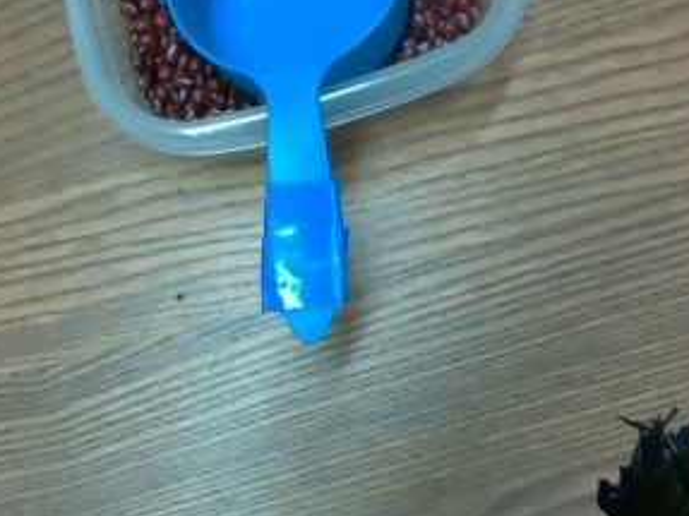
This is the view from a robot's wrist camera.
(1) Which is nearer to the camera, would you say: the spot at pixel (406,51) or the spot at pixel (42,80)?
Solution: The spot at pixel (406,51).
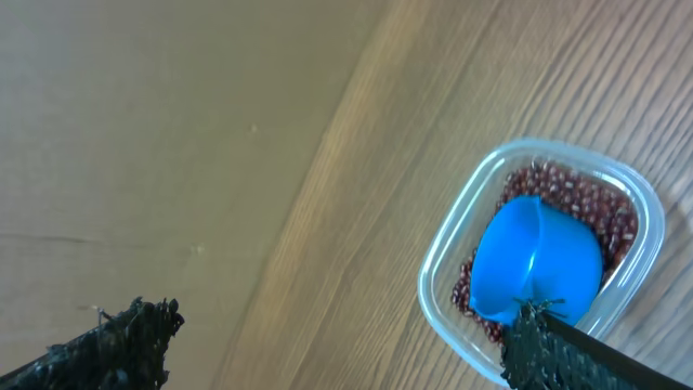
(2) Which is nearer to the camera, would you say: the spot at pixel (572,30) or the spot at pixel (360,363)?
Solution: The spot at pixel (572,30).
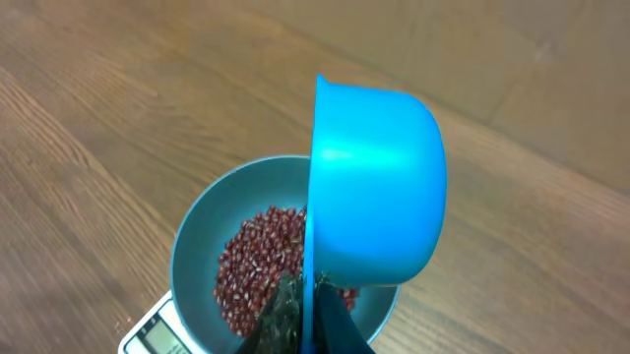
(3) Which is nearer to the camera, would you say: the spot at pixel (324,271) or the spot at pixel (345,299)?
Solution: The spot at pixel (324,271).
